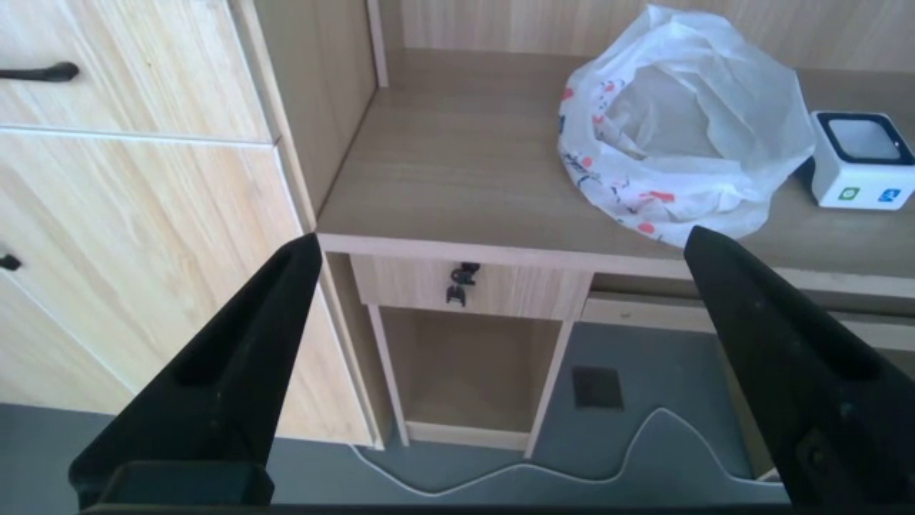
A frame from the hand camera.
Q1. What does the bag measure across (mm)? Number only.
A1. 263

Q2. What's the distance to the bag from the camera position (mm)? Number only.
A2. 642

